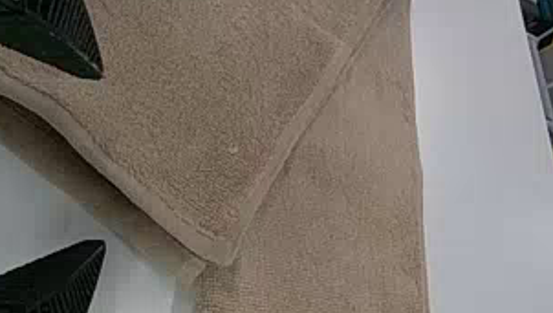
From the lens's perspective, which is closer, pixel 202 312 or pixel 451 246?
pixel 202 312

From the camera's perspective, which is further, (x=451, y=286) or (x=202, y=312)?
(x=451, y=286)

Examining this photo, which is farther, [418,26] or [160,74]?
[418,26]

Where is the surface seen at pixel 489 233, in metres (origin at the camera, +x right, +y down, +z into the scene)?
(0.176, 0.064, 0.339)

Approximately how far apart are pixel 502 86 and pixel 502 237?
0.553 ft

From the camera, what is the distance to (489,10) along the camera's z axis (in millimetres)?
470

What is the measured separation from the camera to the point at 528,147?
41.1 centimetres

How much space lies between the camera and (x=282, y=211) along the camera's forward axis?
24.3cm

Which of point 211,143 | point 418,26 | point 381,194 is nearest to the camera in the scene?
point 211,143

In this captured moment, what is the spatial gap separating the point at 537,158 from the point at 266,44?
0.311 metres

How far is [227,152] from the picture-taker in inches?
9.16

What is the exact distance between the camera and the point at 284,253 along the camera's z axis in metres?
0.234

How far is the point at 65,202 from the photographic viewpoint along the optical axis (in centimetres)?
19.4

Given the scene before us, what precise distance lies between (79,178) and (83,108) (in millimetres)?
36

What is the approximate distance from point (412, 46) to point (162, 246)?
0.956 feet

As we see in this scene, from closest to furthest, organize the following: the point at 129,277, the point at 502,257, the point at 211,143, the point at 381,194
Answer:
1. the point at 129,277
2. the point at 211,143
3. the point at 381,194
4. the point at 502,257

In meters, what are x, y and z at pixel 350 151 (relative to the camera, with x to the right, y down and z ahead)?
(0.052, -0.004, 0.287)

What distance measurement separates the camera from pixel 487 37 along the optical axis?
1.468ft

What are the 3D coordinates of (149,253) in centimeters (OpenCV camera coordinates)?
(-6.7, 5.1, 20.5)

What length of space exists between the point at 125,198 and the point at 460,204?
0.866ft

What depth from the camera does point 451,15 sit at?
0.428 meters

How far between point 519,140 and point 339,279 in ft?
0.900

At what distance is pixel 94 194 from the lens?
20.2 cm
